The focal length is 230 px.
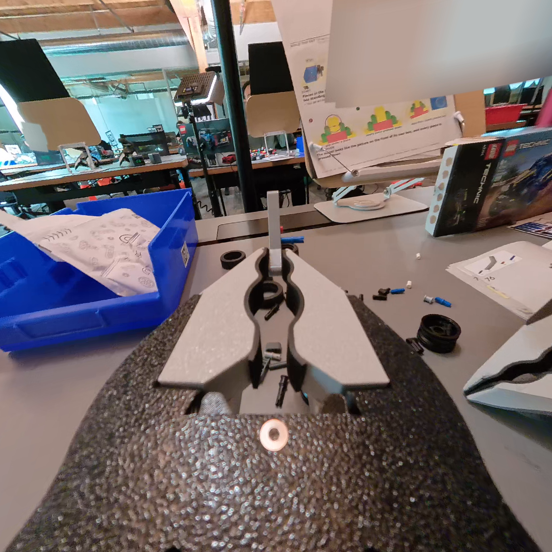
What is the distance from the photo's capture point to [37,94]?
1241mm

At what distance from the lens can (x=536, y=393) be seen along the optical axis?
14.1 centimetres

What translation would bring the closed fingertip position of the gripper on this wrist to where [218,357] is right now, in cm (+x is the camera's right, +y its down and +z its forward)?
(-1.8, 3.9, -8.2)

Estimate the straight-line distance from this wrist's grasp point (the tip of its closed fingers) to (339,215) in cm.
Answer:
42.5

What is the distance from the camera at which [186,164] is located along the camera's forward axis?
1.54m

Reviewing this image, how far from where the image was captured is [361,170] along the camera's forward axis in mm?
400

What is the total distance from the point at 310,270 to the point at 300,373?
53 millimetres

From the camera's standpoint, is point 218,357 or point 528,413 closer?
point 218,357

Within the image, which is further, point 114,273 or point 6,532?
point 114,273

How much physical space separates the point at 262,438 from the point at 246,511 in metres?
0.01

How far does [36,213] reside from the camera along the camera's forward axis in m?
3.45

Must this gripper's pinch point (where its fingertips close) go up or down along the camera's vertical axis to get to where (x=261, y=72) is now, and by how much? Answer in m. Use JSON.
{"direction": "up", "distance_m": 1.099}

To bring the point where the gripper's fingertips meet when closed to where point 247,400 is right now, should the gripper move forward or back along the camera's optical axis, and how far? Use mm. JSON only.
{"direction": "forward", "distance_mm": 37}

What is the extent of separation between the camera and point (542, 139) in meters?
0.34

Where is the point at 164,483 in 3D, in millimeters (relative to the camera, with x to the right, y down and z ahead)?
(-21, 39, 43)

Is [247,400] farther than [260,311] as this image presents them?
No

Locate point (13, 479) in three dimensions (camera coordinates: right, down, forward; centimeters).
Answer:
(-18.0, 14.0, 15.9)

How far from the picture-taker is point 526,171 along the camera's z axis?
362 mm

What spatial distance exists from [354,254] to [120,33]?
24.357 ft

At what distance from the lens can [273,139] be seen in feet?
5.40

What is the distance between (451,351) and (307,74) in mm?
472

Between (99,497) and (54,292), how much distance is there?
16.25 inches

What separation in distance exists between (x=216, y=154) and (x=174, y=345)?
167.2 cm

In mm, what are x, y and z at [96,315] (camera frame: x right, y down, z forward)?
(-179, 39, 231)

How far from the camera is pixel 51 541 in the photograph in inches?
1.51

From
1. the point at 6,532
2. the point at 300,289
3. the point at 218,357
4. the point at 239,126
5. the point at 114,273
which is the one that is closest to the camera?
the point at 218,357

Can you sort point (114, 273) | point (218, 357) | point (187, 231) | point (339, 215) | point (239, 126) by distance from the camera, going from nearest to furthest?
point (218, 357) < point (114, 273) < point (187, 231) < point (339, 215) < point (239, 126)
